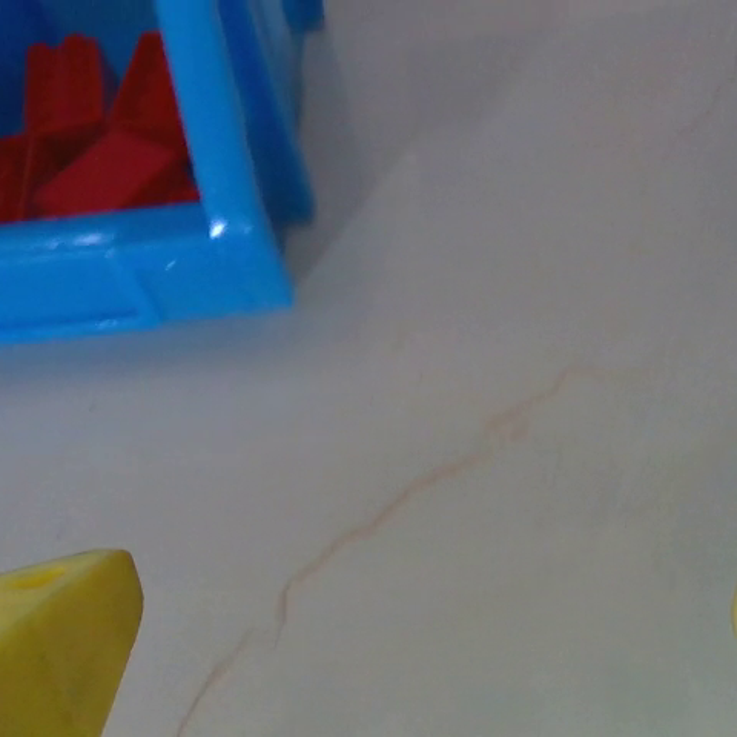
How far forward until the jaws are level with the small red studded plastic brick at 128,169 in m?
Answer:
0.140 metres
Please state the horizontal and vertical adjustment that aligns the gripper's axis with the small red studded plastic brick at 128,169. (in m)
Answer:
left: 0.105 metres and up: 0.041 metres
